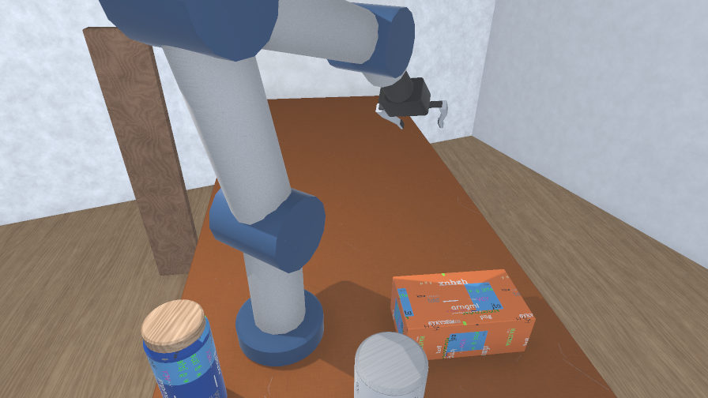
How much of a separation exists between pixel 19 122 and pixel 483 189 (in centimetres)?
272.9

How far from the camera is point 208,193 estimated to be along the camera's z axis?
8.761 ft

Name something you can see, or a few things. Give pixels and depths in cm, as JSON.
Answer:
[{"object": "box", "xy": [461, 313], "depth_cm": 52.1}, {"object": "jar", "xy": [182, 351], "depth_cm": 39.1}]

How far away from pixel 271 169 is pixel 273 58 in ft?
3.554

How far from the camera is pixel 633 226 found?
7.892 ft

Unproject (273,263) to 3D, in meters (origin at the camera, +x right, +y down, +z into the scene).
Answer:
(-0.086, 0.068, 0.432)

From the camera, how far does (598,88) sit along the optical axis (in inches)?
95.35

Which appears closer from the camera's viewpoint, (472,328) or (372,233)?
(472,328)

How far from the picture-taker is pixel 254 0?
30.0 cm

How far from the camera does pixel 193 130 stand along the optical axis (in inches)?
99.74

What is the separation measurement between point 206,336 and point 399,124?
0.551 metres

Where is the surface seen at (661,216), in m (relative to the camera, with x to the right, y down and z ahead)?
(1.697, 0.098, 2.247)

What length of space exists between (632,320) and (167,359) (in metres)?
2.030

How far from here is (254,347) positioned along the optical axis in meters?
0.510

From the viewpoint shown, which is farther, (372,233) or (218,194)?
(372,233)

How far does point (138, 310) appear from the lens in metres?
1.808

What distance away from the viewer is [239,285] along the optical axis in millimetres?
649

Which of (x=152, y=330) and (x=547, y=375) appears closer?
(x=152, y=330)
